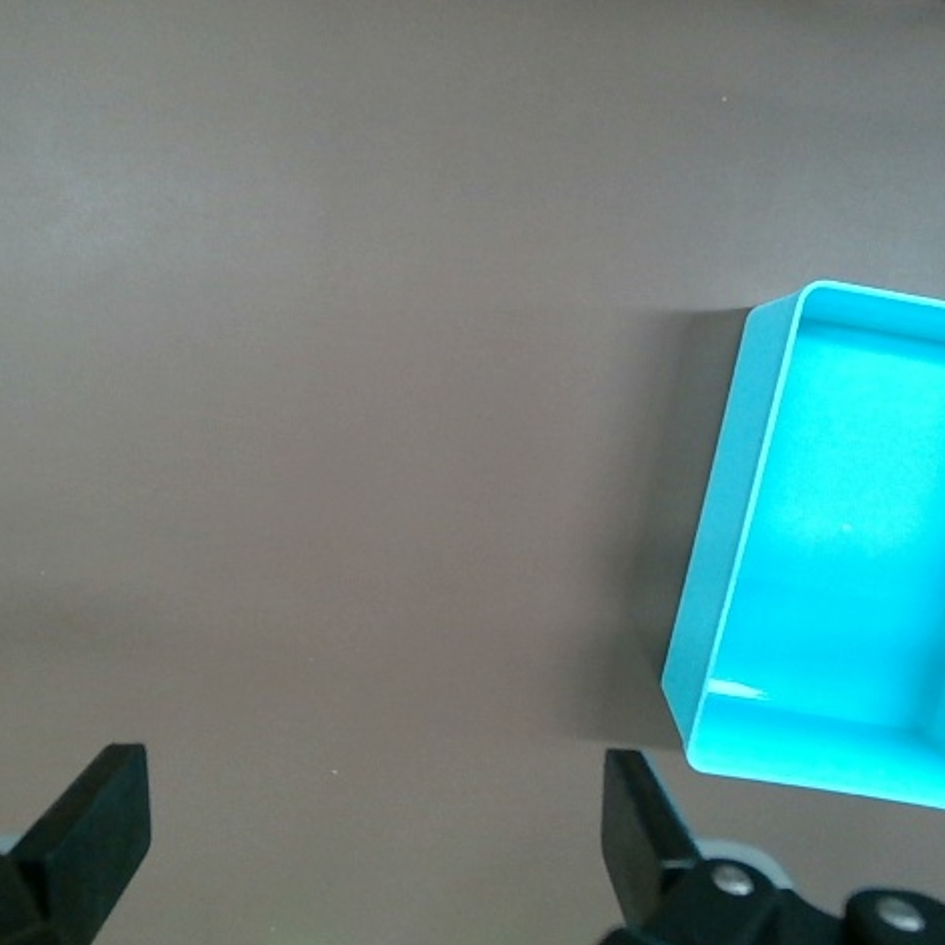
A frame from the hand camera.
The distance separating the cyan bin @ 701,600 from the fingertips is 16.4 inches.
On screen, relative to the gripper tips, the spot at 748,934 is lower.
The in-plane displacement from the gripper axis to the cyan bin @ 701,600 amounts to 7.8 inches to the right and 2.5 inches down.
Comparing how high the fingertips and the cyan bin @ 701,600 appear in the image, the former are lower.
